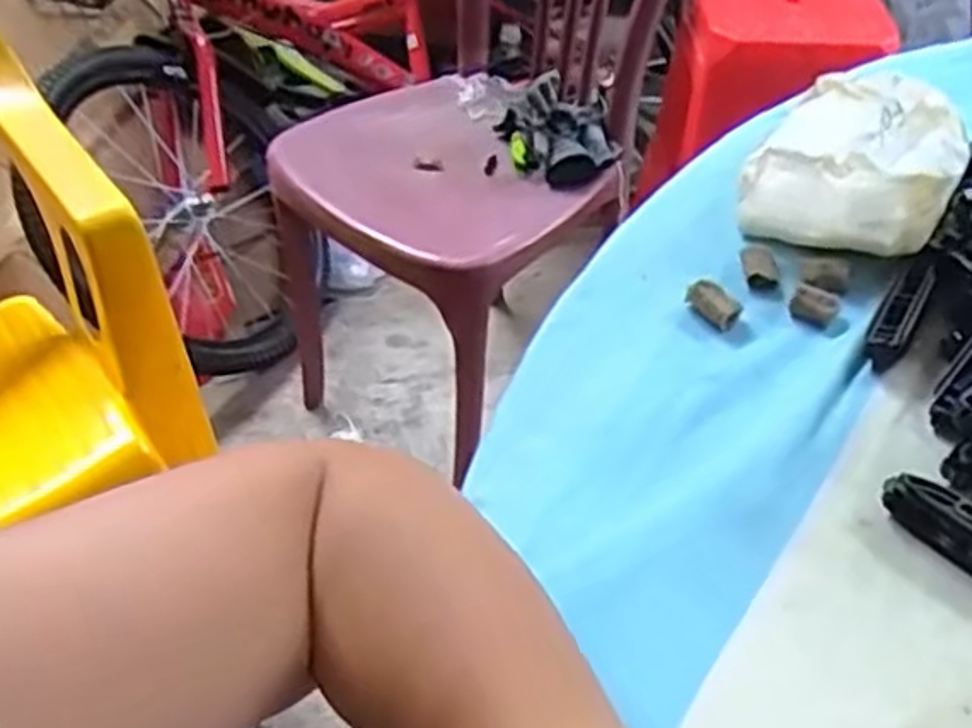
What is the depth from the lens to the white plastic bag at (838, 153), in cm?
53.8
